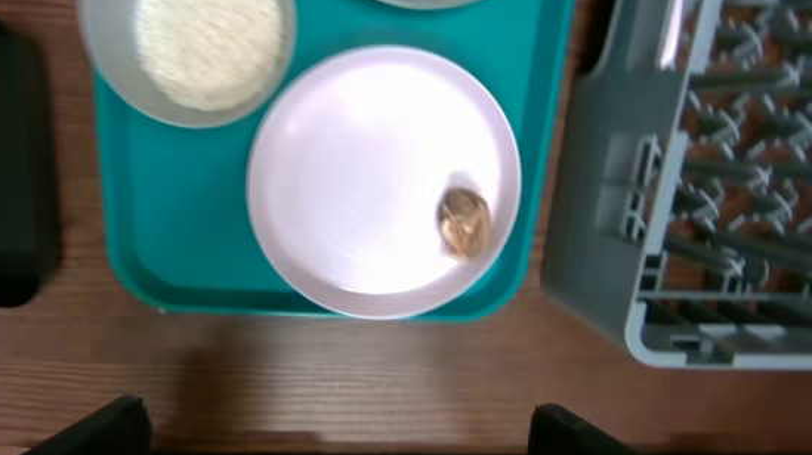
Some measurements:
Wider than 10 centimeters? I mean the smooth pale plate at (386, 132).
Yep.

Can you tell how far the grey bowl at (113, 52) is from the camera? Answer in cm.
Roughly 28.8 centimeters.

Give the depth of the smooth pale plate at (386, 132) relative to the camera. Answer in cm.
Roughly 33.2 centimeters.

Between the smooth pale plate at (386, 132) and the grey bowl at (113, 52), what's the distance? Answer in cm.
Roughly 17.9 centimeters.

